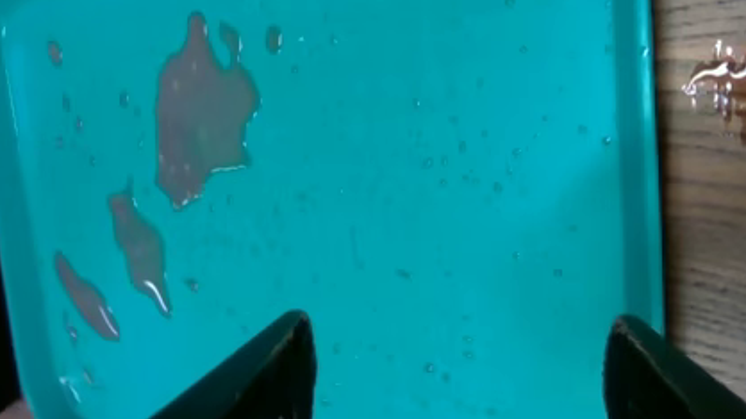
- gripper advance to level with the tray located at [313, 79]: 0.159 meters.
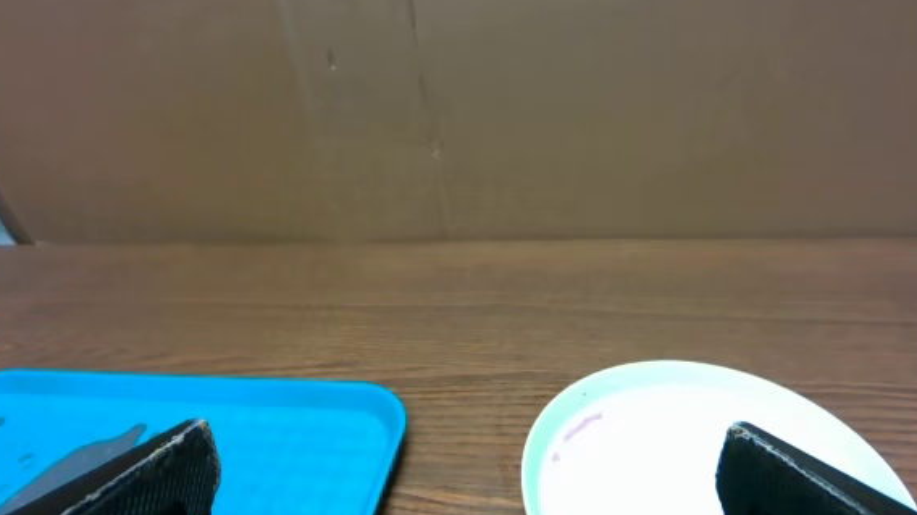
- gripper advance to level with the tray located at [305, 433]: 0.209 meters.
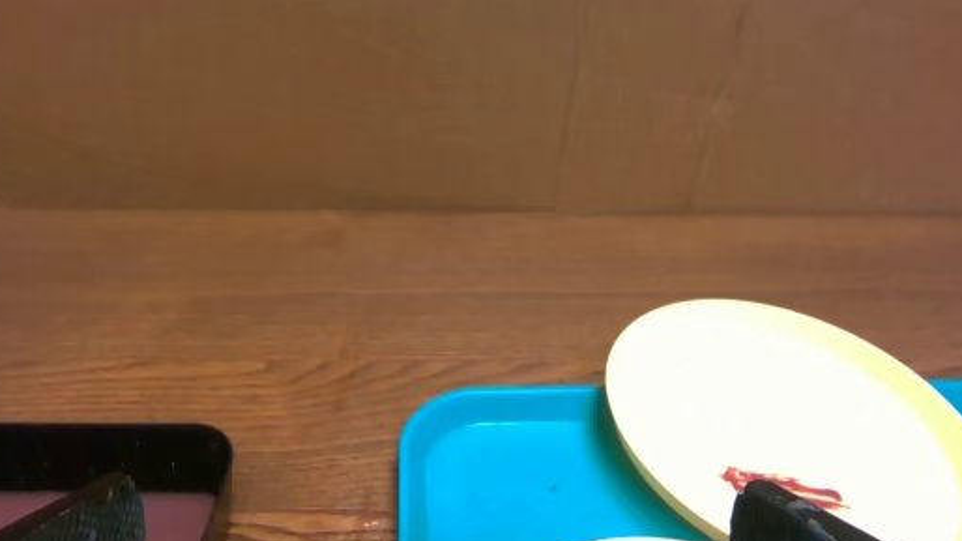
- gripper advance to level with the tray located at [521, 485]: 0.164 meters.
